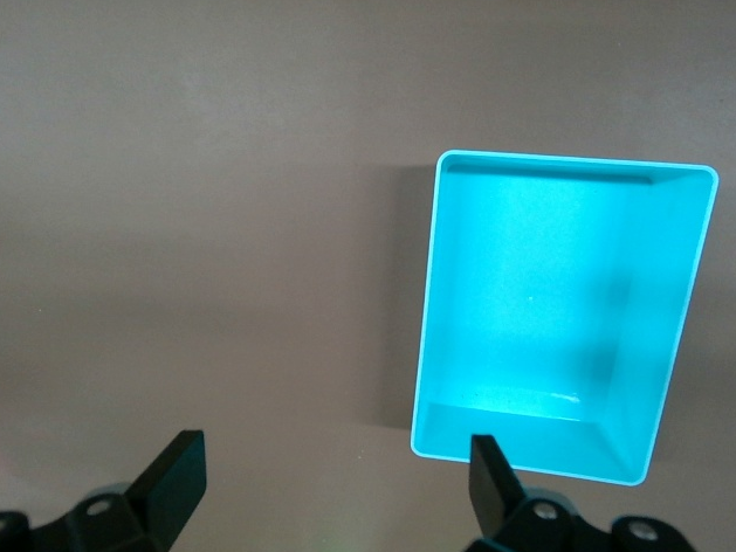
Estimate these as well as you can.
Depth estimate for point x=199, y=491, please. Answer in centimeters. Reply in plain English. Maybe 14.7 centimetres.
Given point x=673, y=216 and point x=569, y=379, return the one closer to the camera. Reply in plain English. Should be point x=673, y=216.
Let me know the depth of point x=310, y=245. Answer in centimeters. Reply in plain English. Estimated at 55.8 centimetres.
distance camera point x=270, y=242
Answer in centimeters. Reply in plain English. 56.5 centimetres or so.
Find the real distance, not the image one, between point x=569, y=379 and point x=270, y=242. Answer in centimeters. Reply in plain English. About 40.2 centimetres, straight-line.
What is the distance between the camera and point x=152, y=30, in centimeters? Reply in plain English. Approximately 52.9 centimetres.
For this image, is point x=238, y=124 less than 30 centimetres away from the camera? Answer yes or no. No.
